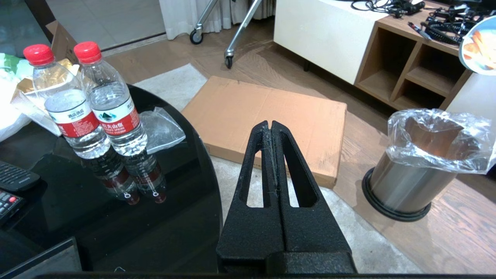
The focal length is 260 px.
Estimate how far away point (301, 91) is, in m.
1.460
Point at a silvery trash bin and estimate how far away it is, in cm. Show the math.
Pixel: (441, 142)
Edges: (406, 221), (452, 113)
Size in pixels = sqrt((452 - 406)^2 + (221 - 113)^2) = 117 px
True size: about 37.4 cm
Distance from the camera = focal length * true size / size in pixels = 260 * 37.4 / 117 = 83.1 cm
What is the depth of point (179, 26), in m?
1.900
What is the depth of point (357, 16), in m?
1.084
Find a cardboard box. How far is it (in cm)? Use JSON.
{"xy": [231, 105], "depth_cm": 120.8}
